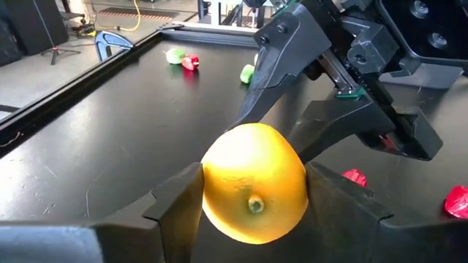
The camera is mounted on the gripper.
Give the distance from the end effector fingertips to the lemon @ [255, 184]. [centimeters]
It's 1.5 cm.
